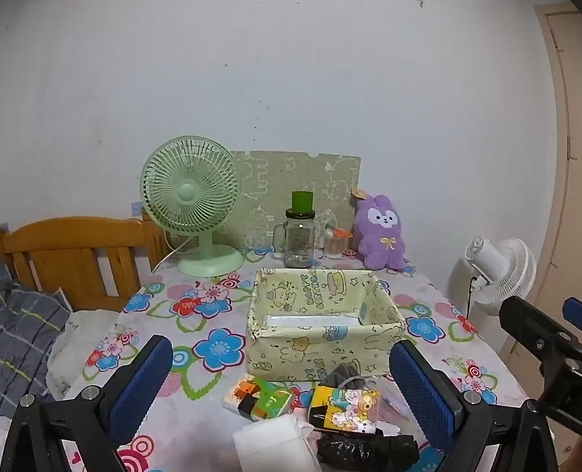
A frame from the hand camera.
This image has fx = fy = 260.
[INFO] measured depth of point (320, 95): 66 centimeters
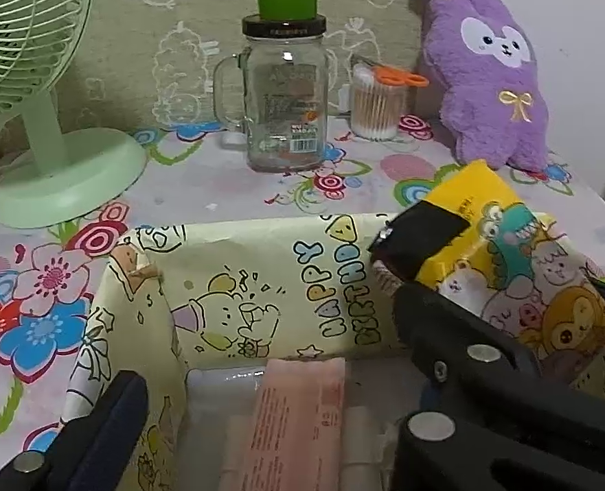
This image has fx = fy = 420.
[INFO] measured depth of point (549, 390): 6 centimeters
